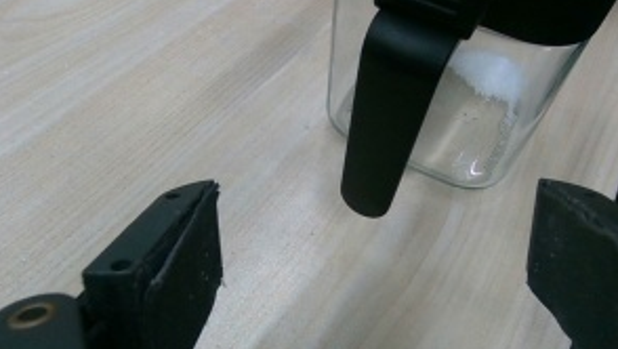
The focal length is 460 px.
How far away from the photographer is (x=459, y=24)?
9.7 cm

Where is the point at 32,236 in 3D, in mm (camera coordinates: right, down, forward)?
(-87, 20, 150)

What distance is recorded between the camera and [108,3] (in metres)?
0.225

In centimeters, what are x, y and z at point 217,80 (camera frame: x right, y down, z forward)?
(-3.8, -3.9, 19.4)

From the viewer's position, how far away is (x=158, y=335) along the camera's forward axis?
69 mm

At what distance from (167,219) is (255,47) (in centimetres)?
14.3

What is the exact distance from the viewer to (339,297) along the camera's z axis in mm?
139

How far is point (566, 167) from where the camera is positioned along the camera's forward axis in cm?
17.0

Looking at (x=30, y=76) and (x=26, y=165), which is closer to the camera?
(x=26, y=165)

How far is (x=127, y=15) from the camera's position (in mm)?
218

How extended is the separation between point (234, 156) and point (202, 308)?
89 mm

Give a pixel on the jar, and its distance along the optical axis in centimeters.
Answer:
[467, 80], 12.7 centimeters

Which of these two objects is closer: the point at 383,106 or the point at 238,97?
the point at 383,106

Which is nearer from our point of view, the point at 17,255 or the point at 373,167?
the point at 373,167

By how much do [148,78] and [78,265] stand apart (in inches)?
3.31

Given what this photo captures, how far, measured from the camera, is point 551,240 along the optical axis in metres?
0.089

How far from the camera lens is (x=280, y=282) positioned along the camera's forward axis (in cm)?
14.2
